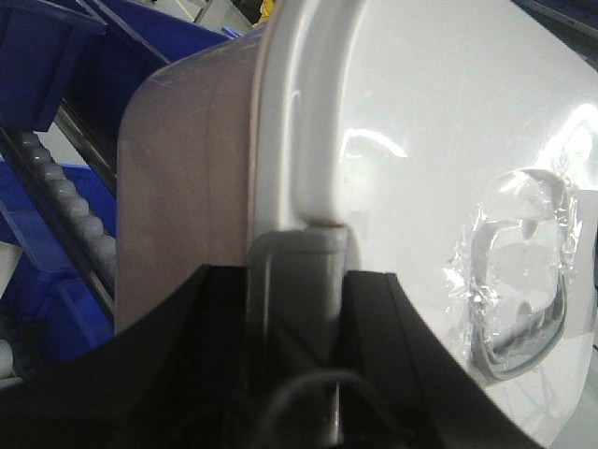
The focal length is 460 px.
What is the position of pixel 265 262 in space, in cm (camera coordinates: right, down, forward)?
(-0.5, 1.4, 10.8)

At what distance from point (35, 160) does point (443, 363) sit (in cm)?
62.2

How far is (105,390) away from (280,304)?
4.6 centimetres

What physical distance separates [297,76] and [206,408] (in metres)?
0.08

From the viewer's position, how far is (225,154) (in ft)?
0.42

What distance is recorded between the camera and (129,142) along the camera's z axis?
0.17 metres

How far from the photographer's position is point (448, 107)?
152 millimetres

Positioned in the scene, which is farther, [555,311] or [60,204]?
[60,204]

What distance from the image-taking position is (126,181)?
7.03 inches

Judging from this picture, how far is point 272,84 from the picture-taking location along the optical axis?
0.392 ft

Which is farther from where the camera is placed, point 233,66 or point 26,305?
point 26,305

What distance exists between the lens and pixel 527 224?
0.20m

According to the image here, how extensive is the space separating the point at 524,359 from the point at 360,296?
0.15 metres

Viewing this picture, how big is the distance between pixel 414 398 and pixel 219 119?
9.0 centimetres

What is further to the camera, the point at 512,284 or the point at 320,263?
the point at 512,284

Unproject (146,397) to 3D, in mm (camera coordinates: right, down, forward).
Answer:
(-20, 27, 64)

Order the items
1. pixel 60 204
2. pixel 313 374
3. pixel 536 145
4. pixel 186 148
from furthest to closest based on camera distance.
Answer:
pixel 60 204 → pixel 536 145 → pixel 186 148 → pixel 313 374

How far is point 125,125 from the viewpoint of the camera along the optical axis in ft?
0.60

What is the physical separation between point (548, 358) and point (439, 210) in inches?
6.07

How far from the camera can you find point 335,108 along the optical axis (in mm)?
120

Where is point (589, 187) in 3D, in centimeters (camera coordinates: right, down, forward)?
(15.7, -0.9, 24.3)

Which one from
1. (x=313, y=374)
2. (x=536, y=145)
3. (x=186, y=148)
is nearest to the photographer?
(x=313, y=374)

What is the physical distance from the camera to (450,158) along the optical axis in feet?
0.52
